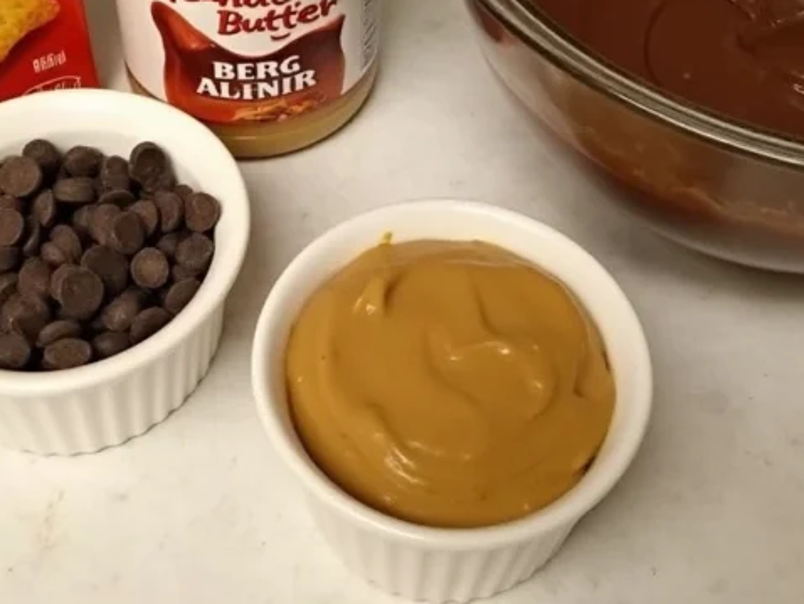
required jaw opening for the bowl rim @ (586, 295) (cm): 10
